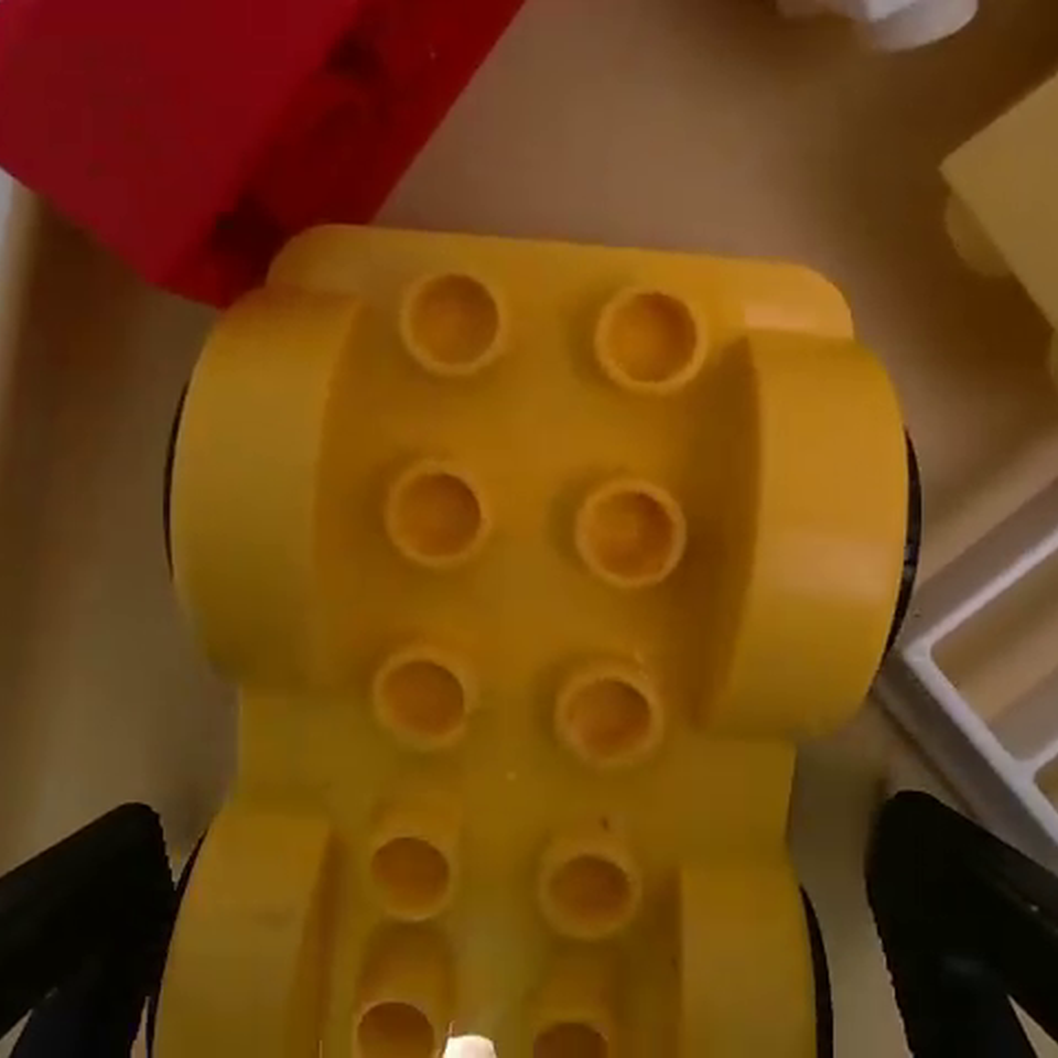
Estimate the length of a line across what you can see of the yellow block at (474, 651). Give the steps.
True size ≈ 5.5 cm
Endpoints: (199, 631), (869, 680)
Apparent size = √((869 - 199)² + (680 - 631)²) = 672 px
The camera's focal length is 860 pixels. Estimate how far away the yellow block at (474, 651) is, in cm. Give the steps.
Distance from the camera = focal length × true size / apparent size = 860 × 5.5 / 672 = 7.0 cm
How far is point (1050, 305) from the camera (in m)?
0.072
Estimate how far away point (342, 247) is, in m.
0.075
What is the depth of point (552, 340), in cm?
7.1
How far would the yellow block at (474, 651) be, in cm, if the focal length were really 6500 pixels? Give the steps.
Distance from the camera = focal length × true size / apparent size = 6500 × 5.5 / 672 = 53.2 cm
